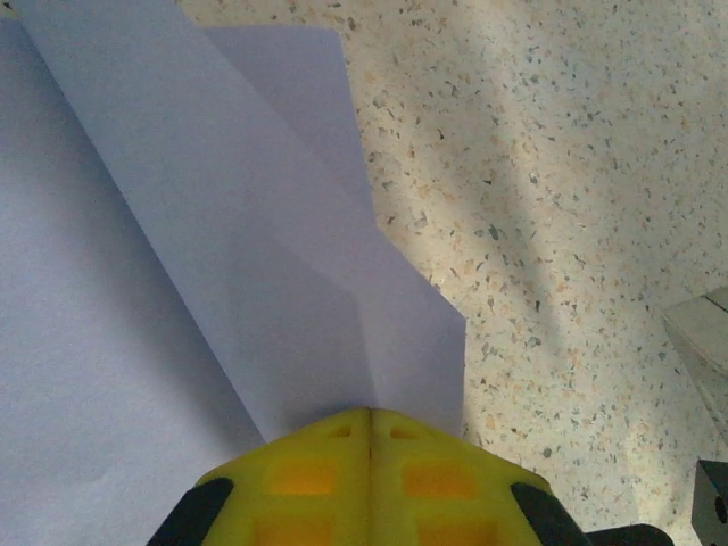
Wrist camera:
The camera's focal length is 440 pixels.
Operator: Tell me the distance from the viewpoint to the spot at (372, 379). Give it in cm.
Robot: 10.1 cm
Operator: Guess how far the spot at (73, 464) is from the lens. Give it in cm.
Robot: 8.7 cm
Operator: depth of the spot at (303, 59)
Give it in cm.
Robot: 11.0 cm
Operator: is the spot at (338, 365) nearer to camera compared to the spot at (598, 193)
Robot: Yes
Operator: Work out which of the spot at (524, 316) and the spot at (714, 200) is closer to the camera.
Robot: The spot at (524, 316)
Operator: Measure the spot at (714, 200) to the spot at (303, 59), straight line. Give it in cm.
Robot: 19.7 cm
